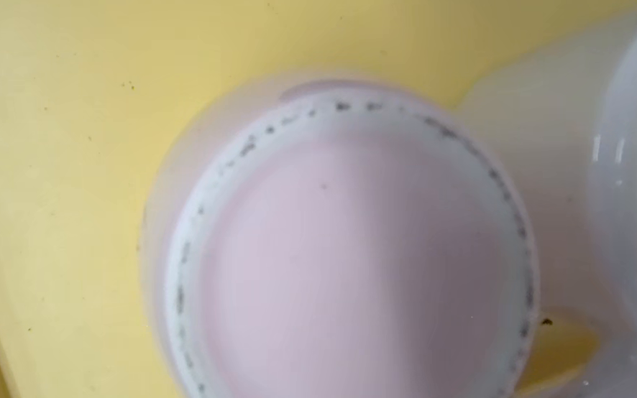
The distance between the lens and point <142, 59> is 6 inches.
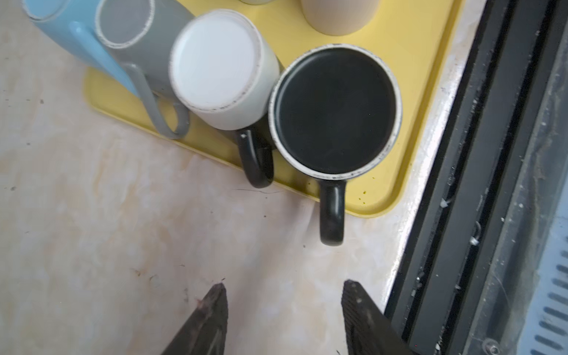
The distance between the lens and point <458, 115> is 9 inches.
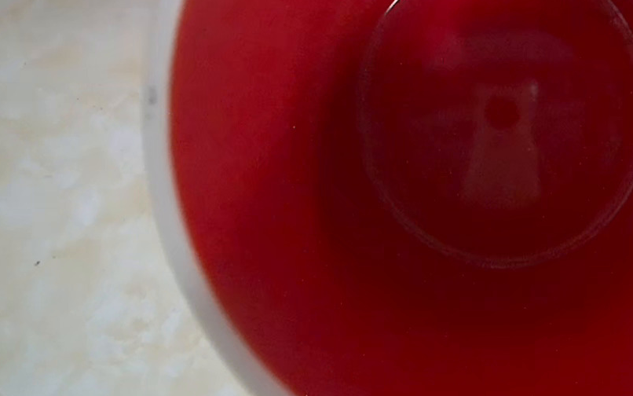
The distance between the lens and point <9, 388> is 15 inches.
